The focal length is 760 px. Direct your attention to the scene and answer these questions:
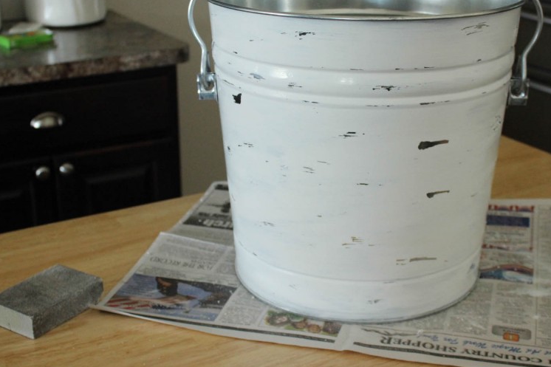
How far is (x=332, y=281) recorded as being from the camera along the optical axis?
0.78 m

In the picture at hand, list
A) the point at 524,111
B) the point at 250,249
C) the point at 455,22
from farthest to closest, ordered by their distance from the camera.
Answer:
1. the point at 524,111
2. the point at 250,249
3. the point at 455,22

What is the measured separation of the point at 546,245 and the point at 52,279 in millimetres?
600

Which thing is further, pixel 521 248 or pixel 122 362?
pixel 521 248

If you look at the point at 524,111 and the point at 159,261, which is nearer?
the point at 159,261

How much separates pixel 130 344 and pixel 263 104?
270mm

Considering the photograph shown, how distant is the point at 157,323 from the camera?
31.1 inches

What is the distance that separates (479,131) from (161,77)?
3.41 ft

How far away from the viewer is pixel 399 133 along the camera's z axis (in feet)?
2.29

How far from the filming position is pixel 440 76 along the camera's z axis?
68 centimetres

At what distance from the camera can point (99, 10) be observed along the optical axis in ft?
6.08

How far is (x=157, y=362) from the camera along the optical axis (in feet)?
2.38

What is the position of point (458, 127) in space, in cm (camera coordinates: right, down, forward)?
(17, -5, 72)

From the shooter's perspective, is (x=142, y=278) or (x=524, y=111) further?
(x=524, y=111)

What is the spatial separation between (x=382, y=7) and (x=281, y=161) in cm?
31

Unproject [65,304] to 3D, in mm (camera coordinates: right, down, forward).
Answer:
(-217, 125, 791)

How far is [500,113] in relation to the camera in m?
0.77

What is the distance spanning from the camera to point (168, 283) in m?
0.86

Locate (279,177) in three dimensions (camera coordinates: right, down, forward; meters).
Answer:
(0.00, -0.01, 0.75)

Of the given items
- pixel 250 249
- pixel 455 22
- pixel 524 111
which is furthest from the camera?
pixel 524 111

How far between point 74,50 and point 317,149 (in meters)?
1.05

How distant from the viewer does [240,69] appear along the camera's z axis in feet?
2.41

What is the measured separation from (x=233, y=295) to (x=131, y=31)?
110cm
